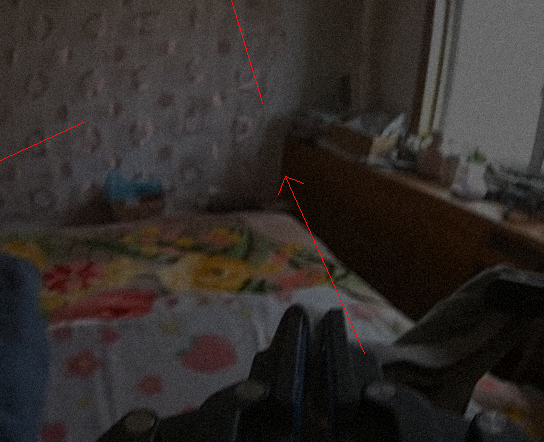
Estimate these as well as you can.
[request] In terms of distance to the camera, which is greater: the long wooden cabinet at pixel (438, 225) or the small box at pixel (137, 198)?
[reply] the small box
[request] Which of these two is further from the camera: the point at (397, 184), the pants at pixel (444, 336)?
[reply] the point at (397, 184)
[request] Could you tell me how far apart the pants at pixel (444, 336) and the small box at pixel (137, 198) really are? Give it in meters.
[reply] 1.92 metres
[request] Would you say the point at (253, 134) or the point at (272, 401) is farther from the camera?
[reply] the point at (253, 134)
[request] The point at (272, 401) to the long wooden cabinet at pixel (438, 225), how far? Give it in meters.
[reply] 1.51 metres
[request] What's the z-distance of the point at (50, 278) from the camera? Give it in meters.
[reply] 1.03 metres
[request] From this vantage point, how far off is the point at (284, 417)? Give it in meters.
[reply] 0.07 metres
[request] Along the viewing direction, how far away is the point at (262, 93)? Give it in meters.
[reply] 2.16 metres
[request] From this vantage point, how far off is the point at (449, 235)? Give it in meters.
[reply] 1.37 metres
